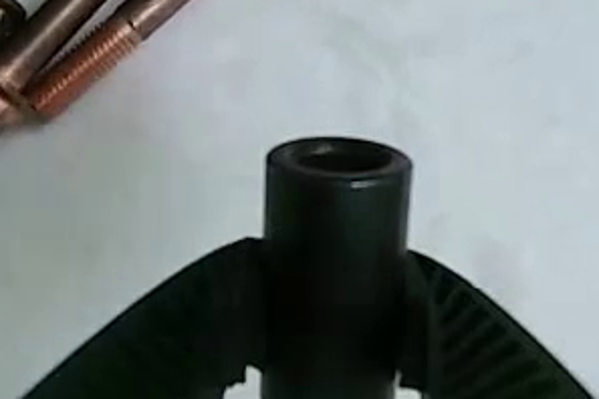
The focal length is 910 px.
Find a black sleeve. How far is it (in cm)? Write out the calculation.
Pixel: (337, 267)
Endpoints: (267, 284), (408, 292)
Size in the image = √((408 − 267)² + (292 − 284)²) = 141 px
True size ≈ 2.0 cm
Depth = focal length × true size / size in the image = 910 × 2.0 / 141 = 12.9 cm
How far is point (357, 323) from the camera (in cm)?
12.8
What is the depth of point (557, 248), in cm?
21.8
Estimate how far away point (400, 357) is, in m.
0.135
